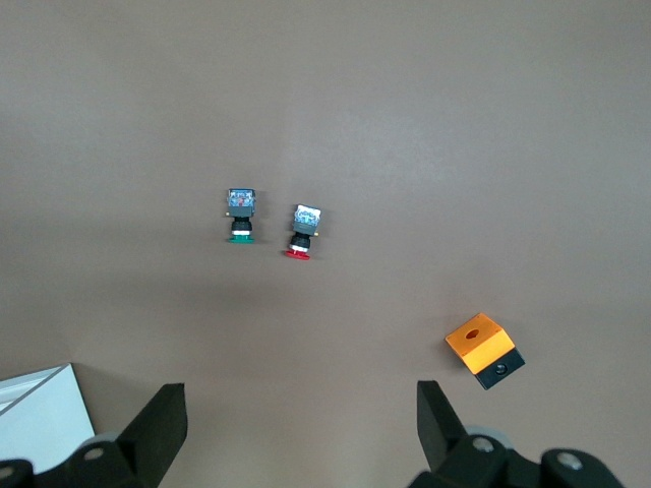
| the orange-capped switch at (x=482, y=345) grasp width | 7.1 cm |
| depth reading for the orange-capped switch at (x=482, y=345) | 55.2 cm |
